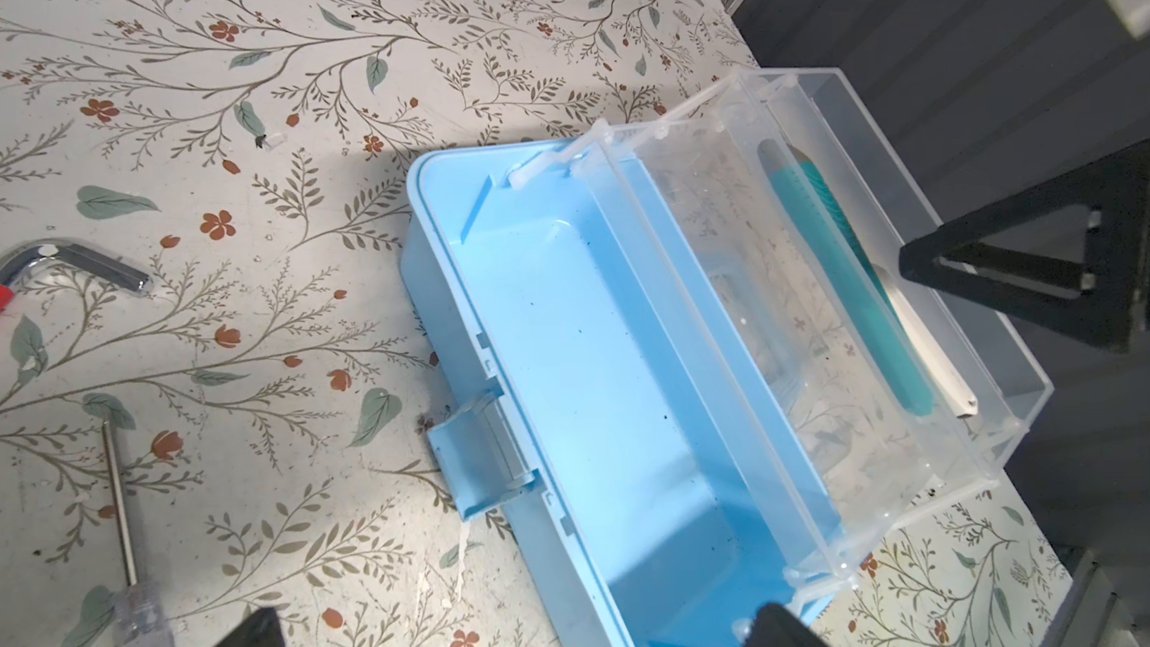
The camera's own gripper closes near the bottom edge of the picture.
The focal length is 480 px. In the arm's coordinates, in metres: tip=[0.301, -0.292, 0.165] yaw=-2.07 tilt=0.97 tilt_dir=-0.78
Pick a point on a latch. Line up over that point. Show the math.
Latch: pixel (476, 458)
Going straight down, the gripper lands at: (389, 620)
Offset right in the picture: about 0.028 m
Offset up in the picture: about 0.065 m
Picture right, in the arm's axes = (cos(yaw), sin(yaw)) = (cos(-2.07), sin(-2.07)) = (-0.479, -0.878)
Picture up, in the arm's axes = (-sin(yaw), cos(yaw)) = (0.878, -0.479)
Move = offset right * picture right + offset up * picture up = 0.028 * (-0.479, -0.878) + 0.065 * (0.878, -0.479) = (0.044, -0.056) m
Target = tip + move = (0.301, -0.292) + (0.044, -0.056) = (0.345, -0.348) m
Distance to move = sqrt(0.044^2 + (-0.056)^2) = 0.071 m
Lined up to begin with (within 0.02 m)? 0.071 >= 0.02, so no
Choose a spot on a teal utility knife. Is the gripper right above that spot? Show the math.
Teal utility knife: pixel (849, 281)
Going straight down, the gripper lands at: (389, 620)
Offset right in the picture: about 0.200 m
Offset up in the picture: about 0.147 m
Picture right, in the arm's axes = (cos(yaw), sin(yaw)) = (cos(-2.07), sin(-2.07)) = (-0.479, -0.878)
Picture up, in the arm's axes = (-sin(yaw), cos(yaw)) = (0.878, -0.479)
Move = offset right * picture right + offset up * picture up = 0.200 * (-0.479, -0.878) + 0.147 * (0.878, -0.479) = (0.033, -0.246) m
Target = tip + move = (0.301, -0.292) + (0.033, -0.246) = (0.334, -0.538) m
Distance to move = sqrt(0.033^2 + (-0.246)^2) = 0.248 m
Lined up (within 0.02 m)? 0.248 >= 0.02, so no
